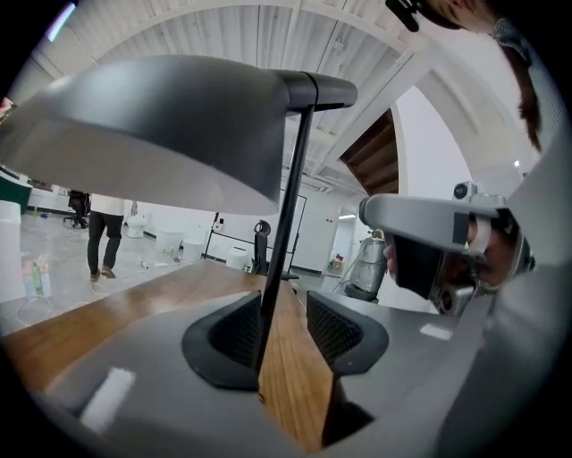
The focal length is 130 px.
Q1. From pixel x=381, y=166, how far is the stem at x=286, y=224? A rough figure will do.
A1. 2.82 meters

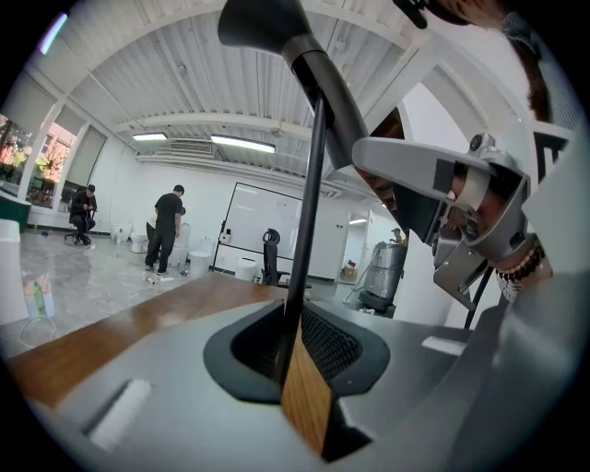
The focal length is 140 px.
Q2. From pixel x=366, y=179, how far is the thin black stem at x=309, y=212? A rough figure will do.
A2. 2.85 meters

